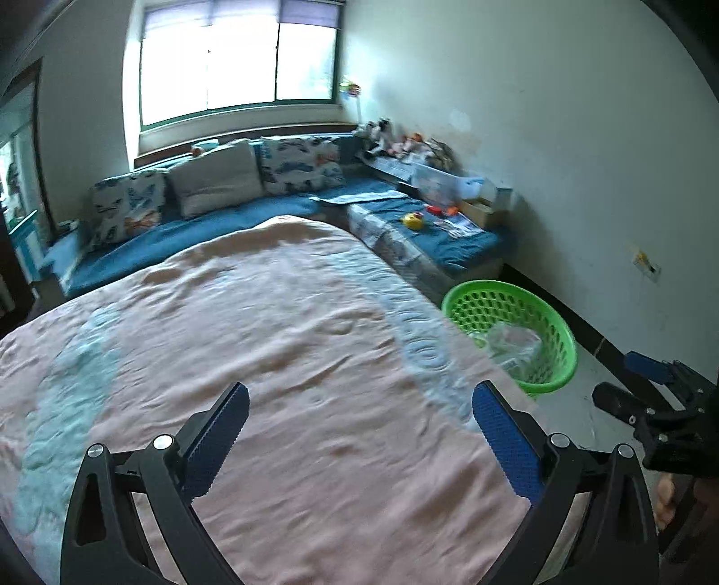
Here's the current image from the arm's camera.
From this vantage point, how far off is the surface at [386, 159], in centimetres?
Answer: 190.2cm.
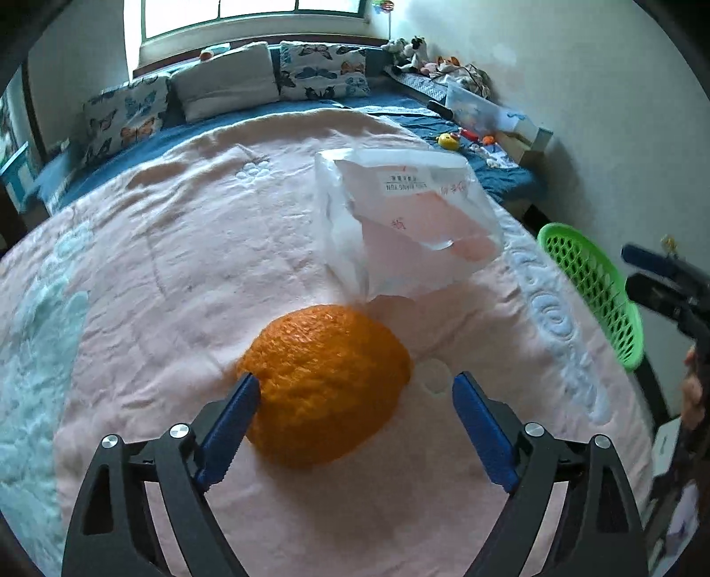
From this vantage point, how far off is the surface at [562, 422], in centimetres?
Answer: 14.6cm.
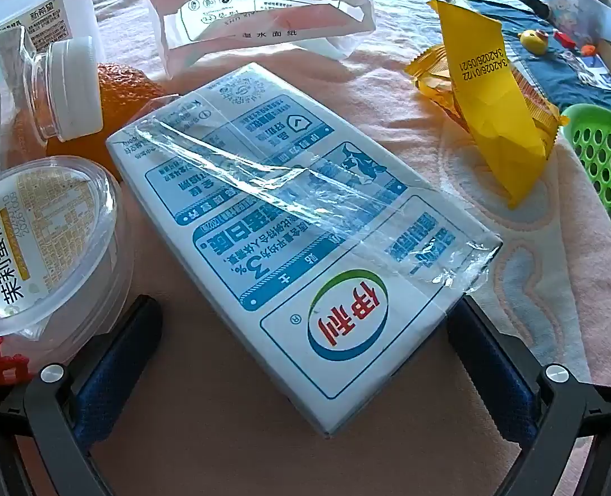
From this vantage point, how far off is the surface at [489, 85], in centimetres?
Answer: 11.1cm.
